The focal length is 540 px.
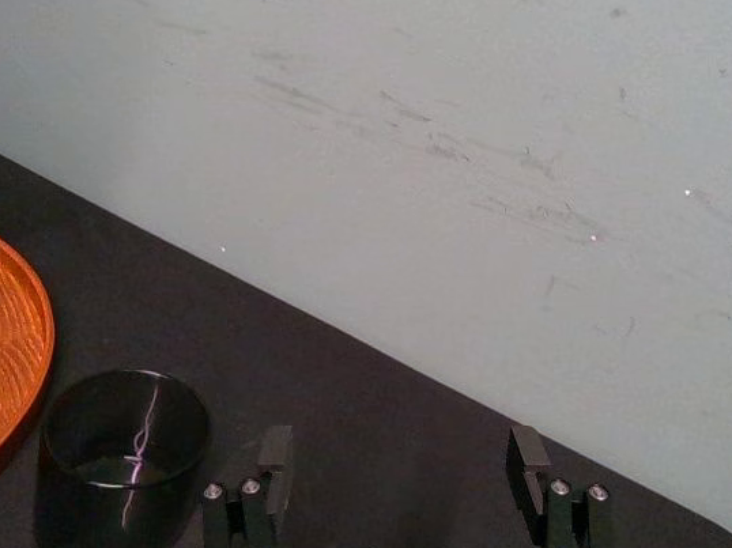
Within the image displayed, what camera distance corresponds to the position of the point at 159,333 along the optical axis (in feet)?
1.217

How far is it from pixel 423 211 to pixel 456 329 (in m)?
0.094

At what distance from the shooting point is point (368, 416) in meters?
0.366

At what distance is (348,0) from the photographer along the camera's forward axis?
359mm

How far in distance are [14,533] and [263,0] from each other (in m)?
0.347

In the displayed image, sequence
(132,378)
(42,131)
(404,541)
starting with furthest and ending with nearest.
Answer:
(42,131)
(404,541)
(132,378)

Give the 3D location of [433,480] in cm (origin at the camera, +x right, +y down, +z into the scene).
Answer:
(4.2, 13.1, 33.4)

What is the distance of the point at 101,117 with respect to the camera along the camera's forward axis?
0.459 m

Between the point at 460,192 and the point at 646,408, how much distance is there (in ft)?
0.674

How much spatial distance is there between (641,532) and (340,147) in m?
0.336

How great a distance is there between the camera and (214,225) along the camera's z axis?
0.455 m

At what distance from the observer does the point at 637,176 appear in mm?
331

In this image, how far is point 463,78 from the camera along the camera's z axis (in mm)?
349

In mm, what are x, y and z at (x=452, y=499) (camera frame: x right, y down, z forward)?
(53, 139, 324)

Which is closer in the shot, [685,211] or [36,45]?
[685,211]

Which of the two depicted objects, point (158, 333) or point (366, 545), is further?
point (158, 333)

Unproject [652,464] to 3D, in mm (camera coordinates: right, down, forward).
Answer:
(213, 142, 387)

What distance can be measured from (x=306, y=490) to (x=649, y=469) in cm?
26.3

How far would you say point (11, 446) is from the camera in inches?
10.09

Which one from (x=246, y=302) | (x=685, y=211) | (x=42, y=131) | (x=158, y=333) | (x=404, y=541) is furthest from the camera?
(x=42, y=131)

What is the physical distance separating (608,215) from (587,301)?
0.061 metres

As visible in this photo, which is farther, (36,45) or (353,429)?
(36,45)

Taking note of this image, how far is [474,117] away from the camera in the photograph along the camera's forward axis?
35.5 centimetres
